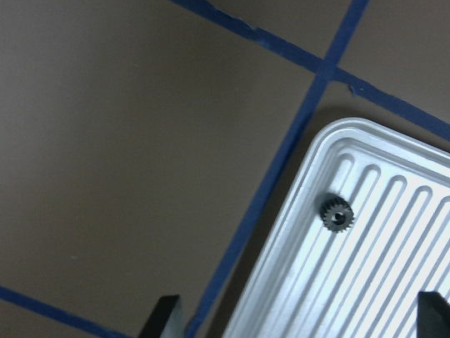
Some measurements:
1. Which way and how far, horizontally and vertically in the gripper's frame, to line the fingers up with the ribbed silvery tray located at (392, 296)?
79 millimetres right, then 55 millimetres down.
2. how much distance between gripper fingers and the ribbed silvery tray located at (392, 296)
Approximately 154 millimetres.
